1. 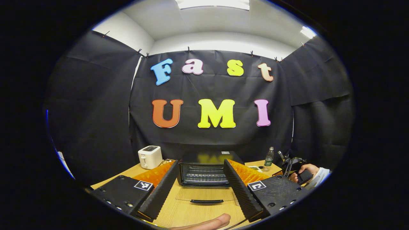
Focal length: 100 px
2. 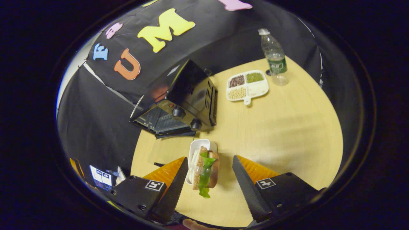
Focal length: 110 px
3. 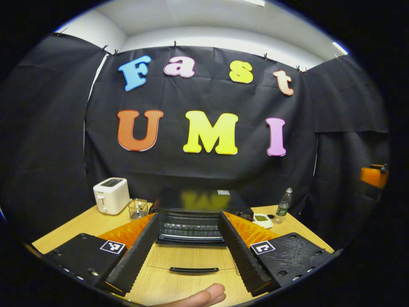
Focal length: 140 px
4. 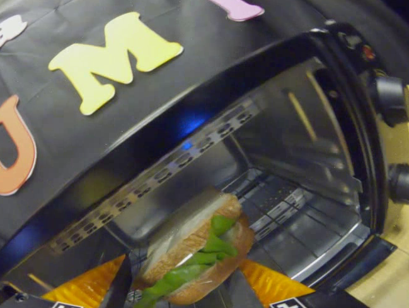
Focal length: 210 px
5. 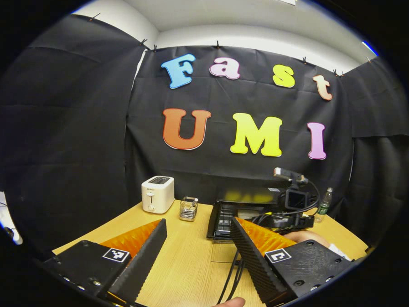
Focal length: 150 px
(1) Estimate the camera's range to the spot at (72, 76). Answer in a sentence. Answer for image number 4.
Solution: The depth is 464 millimetres.
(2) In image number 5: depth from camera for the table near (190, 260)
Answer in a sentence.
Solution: That's 319 millimetres.
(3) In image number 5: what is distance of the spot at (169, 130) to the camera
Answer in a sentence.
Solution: The spot at (169, 130) sits about 888 millimetres away.
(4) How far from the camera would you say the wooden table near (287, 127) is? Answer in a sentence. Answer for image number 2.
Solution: The depth is 192 millimetres.
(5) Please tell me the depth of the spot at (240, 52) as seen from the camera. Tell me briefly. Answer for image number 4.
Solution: Depth: 549 millimetres.
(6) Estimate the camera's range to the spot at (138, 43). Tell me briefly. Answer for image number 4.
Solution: Maybe 506 millimetres.
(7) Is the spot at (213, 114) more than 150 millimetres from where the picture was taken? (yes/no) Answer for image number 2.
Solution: yes
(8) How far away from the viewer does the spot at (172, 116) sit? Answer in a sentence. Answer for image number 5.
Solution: Its depth is about 893 millimetres.
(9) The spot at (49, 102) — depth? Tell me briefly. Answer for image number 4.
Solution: Approximately 443 millimetres.
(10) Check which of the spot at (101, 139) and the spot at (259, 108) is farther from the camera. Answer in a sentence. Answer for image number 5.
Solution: The spot at (259, 108) lies farther out.
